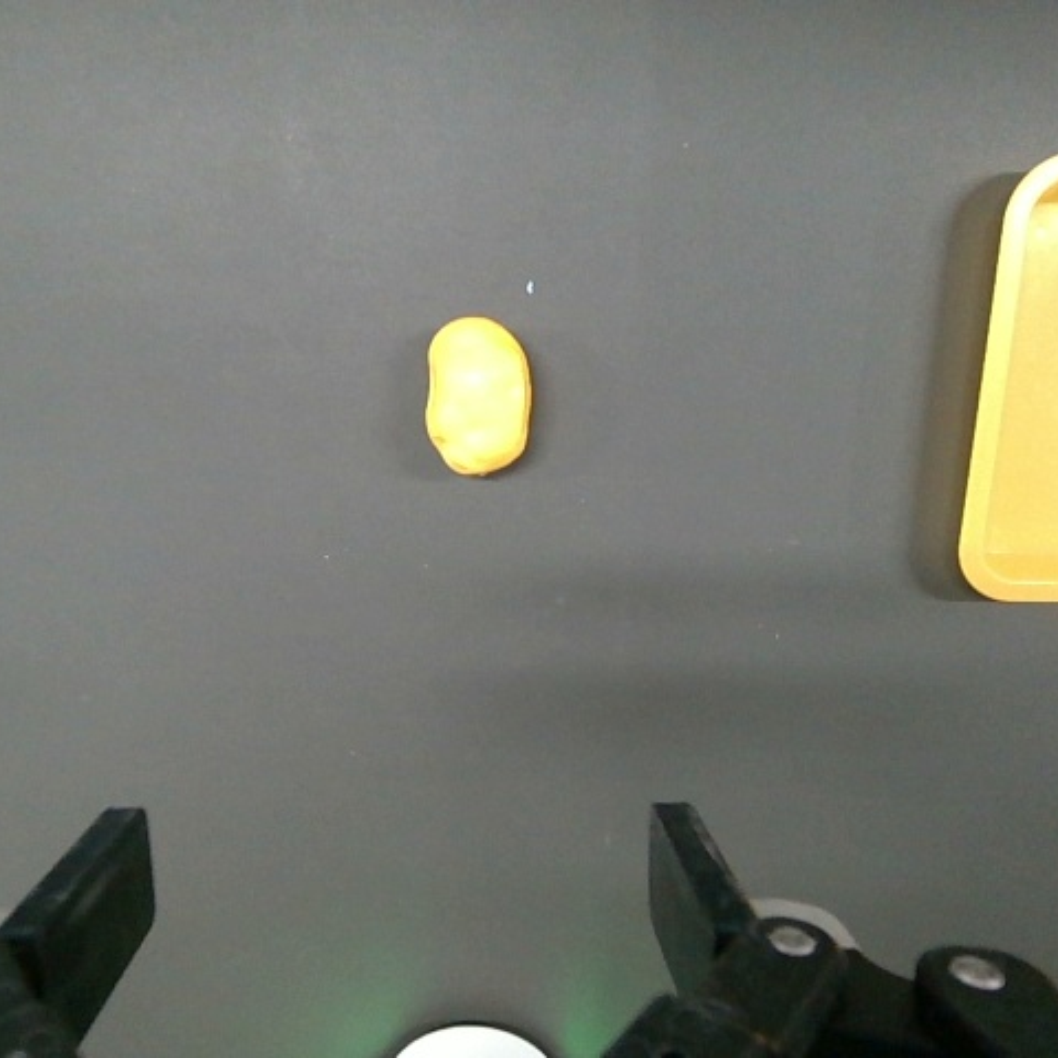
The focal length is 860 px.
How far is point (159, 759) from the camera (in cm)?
61.5
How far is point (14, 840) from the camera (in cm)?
63.6
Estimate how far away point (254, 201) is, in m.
0.528
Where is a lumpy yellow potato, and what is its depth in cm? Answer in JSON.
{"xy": [481, 386], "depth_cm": 49.6}
